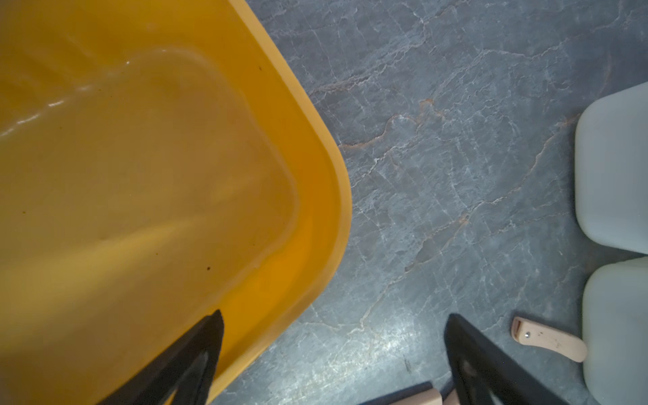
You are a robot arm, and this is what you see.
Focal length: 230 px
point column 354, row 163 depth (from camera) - 175 mm
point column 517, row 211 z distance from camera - 222 mm
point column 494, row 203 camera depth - 214 mm
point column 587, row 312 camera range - 238 mm
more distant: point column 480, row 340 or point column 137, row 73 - Point column 137, row 73
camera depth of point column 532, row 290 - 228 mm
